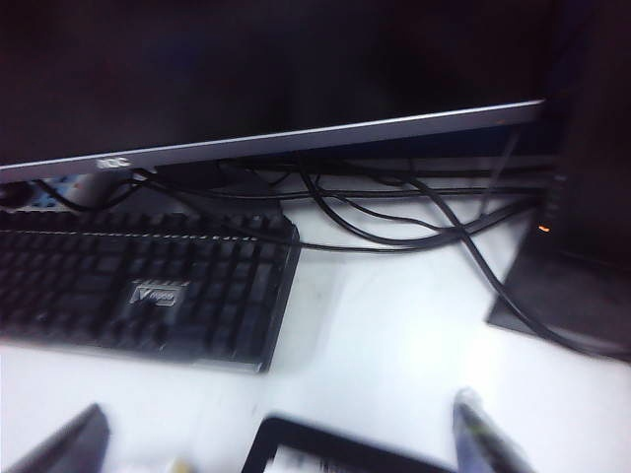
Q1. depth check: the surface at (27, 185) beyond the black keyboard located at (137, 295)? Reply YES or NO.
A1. YES

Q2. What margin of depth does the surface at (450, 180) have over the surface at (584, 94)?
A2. 23.1 cm

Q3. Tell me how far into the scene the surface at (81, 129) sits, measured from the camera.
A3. 31.5 cm

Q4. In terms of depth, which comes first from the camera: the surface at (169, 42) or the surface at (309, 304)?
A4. the surface at (169, 42)

